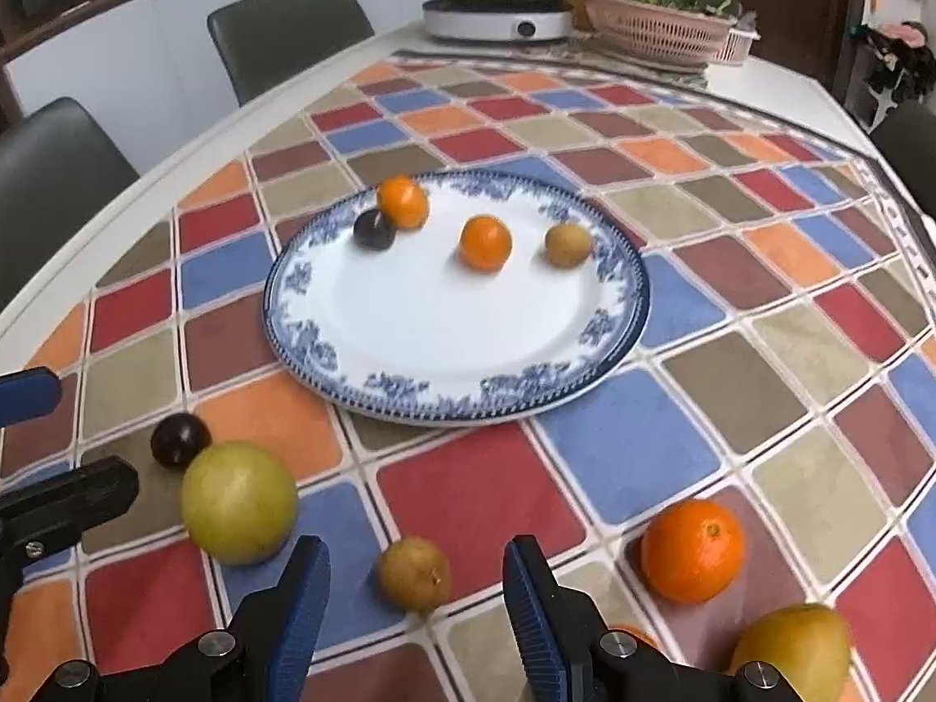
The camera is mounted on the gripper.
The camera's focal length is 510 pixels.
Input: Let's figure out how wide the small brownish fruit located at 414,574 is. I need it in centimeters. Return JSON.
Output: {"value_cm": 2.7}
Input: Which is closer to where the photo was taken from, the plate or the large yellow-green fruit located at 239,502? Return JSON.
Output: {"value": "large yellow-green fruit"}
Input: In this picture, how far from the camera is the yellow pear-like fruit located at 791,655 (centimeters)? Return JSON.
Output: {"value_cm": 11.3}
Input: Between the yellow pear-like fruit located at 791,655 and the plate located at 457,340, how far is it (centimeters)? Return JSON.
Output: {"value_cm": 20.7}
